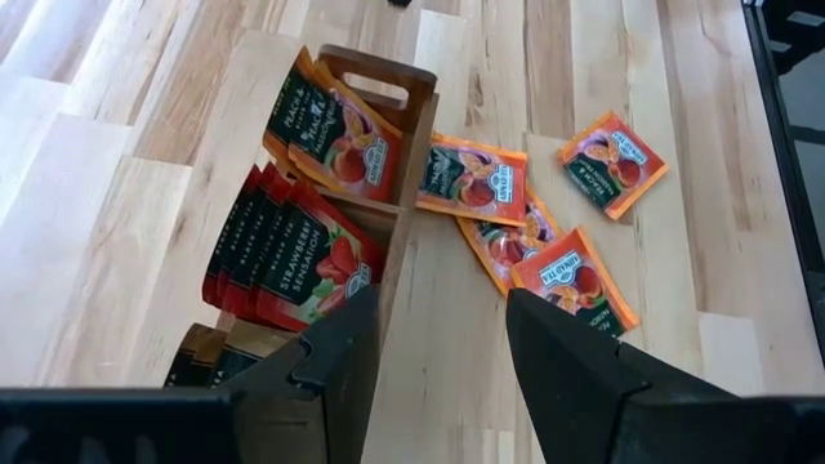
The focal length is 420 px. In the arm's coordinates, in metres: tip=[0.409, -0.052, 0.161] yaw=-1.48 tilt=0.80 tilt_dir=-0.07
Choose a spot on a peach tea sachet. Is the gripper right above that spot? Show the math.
Peach tea sachet: at (614, 166)
Where the gripper would land: (393, 375)
Offset right in the picture ≈ 0.162 m
Offset up in the picture ≈ 0.151 m
Picture right, in the arm's axes = (cos(yaw), sin(yaw)) = (cos(-1.48), sin(-1.48)) = (0.091, -0.996)
Picture up, in the arm's axes = (-sin(yaw), cos(yaw)) = (0.996, 0.091)
Move = offset right × picture right + offset up × picture up = 0.162 × (0.091, -0.996) + 0.151 × (0.996, 0.091) = (0.165, -0.148) m
Target = tip + move = (0.409, -0.052) + (0.165, -0.148) = (0.574, -0.200) m
Length of the move = √(0.165² + (-0.148)²) = 0.222 m
Lined up (within 0.02 m)? 0.222 ≥ 0.02, so no
